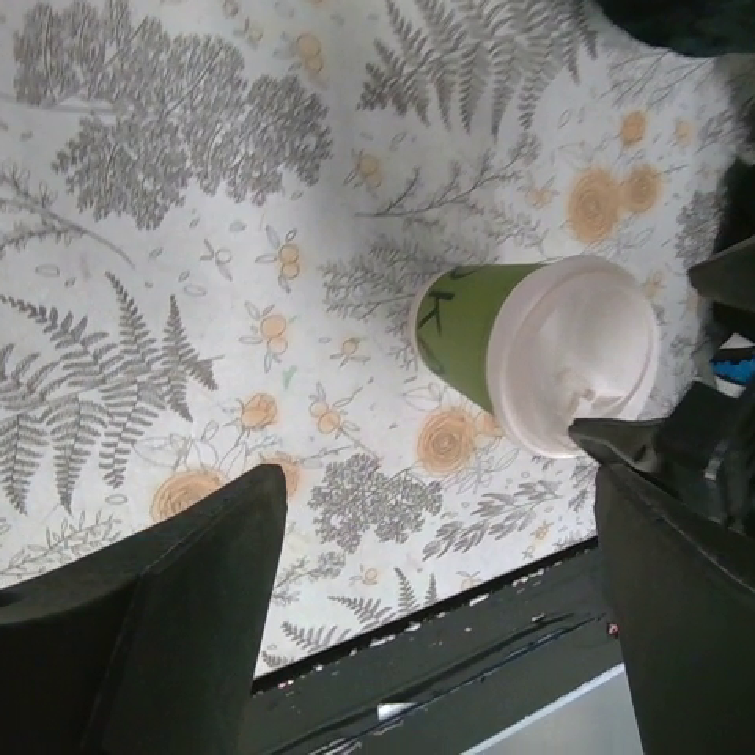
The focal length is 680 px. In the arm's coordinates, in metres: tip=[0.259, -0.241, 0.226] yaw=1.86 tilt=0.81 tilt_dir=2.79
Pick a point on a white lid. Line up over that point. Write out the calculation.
White lid: at (573, 349)
Spot straight below the gripper: (214, 328)
Error right in the picture: about 0.119 m
Error up in the picture: about -0.001 m
Picture right, in the arm's axes = (cos(yaw), sin(yaw)) = (cos(1.86), sin(1.86)) = (-0.285, 0.958)
Picture up, in the arm's axes = (-sin(yaw), cos(yaw)) = (-0.958, -0.285)
Move = error right * picture right + error up * picture up = 0.119 * (-0.285, 0.958) + (-0.001) * (-0.958, -0.285) = (-0.033, 0.114) m
Target = tip + move = (0.259, -0.241) + (-0.033, 0.114) = (0.226, -0.127) m
Length of the move = sqrt((-0.033)^2 + 0.114^2) = 0.119 m
Lined up before the move (within 0.02 m)? 0.119 >= 0.02, so no
